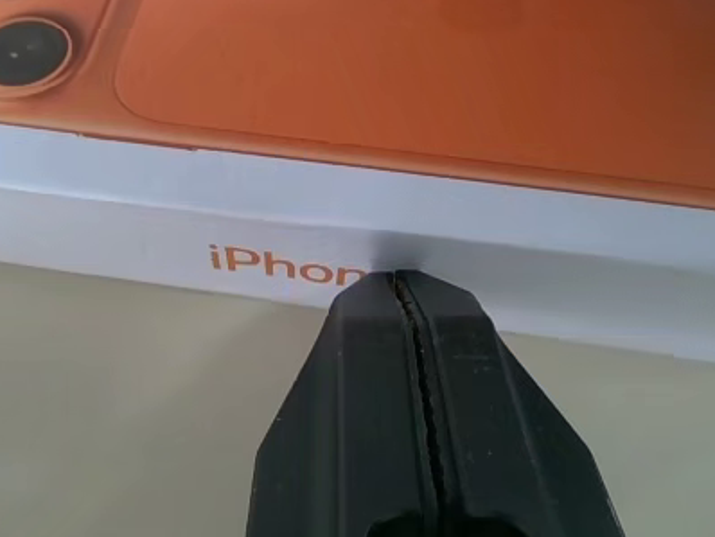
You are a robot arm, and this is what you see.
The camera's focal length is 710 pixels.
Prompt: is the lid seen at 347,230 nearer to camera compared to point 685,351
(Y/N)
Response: Y

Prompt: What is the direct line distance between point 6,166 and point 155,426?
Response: 41 millimetres

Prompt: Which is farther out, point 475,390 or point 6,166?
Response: point 6,166

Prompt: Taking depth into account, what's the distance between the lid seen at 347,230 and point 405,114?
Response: 20 millimetres

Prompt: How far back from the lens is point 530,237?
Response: 89 millimetres

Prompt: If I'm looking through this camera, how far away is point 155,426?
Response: 99 millimetres

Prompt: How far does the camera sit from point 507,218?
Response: 90 millimetres

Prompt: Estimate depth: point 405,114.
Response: 96 millimetres

